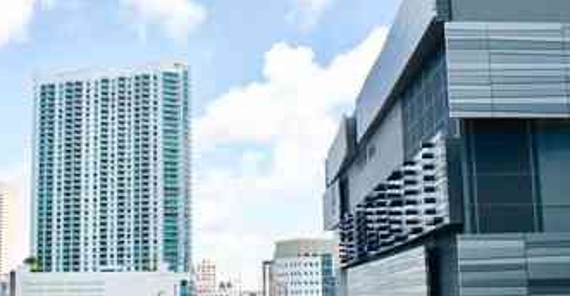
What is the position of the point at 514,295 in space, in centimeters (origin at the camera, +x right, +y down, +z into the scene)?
(1054, 680, 4039)

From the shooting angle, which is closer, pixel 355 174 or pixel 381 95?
pixel 381 95

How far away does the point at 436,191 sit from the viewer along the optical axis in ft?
144

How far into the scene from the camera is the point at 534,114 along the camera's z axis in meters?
41.2

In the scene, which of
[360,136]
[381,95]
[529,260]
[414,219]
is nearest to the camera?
[529,260]

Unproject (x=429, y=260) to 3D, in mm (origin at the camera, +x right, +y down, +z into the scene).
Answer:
(7687, 6015, 46400)

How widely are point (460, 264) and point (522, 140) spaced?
23.0ft

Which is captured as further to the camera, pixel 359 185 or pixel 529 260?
pixel 359 185

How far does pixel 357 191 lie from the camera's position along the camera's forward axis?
77.3 meters

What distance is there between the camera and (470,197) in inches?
1651

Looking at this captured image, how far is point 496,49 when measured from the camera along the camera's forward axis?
41.2 m

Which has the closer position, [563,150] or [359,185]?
[563,150]

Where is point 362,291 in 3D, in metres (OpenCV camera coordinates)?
(6.44, 11.99, 72.25)

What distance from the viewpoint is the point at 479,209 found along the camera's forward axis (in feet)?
137

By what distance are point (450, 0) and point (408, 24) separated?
6175 millimetres

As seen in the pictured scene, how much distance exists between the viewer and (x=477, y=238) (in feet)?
133

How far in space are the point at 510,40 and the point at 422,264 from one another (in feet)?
42.0

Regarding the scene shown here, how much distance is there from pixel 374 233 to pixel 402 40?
19237mm

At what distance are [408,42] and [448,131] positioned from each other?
6967 mm

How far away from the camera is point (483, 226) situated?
136ft

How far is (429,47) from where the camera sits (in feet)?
152

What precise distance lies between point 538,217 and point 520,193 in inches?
54.5

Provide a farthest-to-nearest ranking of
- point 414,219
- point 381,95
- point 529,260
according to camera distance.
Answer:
point 381,95 → point 414,219 → point 529,260
